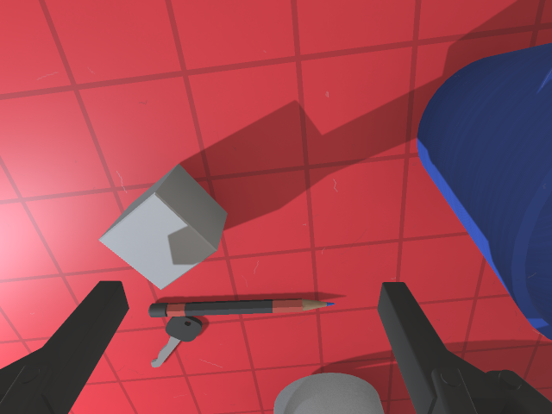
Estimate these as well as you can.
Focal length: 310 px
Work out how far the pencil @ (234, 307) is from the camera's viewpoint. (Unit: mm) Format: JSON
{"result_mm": 180}
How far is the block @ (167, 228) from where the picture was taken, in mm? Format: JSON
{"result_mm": 124}
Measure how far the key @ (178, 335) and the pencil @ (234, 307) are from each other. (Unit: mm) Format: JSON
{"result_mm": 45}
